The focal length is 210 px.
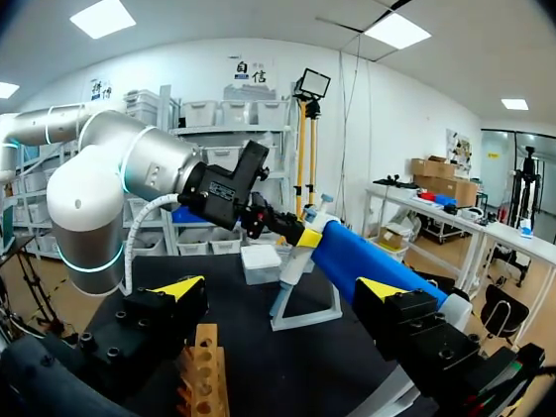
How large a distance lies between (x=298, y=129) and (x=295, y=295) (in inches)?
65.95

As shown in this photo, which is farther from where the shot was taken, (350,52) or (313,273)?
(350,52)

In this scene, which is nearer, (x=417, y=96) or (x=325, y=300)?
(x=325, y=300)

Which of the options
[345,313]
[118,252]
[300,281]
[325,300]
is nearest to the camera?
[118,252]

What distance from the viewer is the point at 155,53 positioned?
1704mm

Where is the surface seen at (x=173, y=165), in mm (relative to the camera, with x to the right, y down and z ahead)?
(-122, -50, 221)

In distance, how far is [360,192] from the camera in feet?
8.899

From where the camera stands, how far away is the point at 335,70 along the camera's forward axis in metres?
2.226

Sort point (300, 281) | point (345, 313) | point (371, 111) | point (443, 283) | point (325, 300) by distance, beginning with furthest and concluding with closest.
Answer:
1. point (371, 111)
2. point (443, 283)
3. point (300, 281)
4. point (325, 300)
5. point (345, 313)

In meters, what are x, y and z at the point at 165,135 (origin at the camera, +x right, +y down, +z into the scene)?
(-0.148, -0.095, 0.233)

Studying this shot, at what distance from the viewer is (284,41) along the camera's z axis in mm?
2004

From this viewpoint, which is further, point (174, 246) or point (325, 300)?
point (174, 246)

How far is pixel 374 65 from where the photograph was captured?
7.589ft

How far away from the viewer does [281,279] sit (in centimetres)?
31.2

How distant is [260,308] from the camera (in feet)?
1.552

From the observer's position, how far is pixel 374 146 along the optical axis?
8.513 feet

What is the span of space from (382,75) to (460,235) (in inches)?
114.26

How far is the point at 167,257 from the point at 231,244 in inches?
47.50

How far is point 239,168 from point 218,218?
6.6 cm

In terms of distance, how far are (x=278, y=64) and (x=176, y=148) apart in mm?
2483

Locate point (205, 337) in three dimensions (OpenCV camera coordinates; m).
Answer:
(-0.118, 0.209, 0.278)

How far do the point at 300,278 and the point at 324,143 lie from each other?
215.2 cm

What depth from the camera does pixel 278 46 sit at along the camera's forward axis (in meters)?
2.006
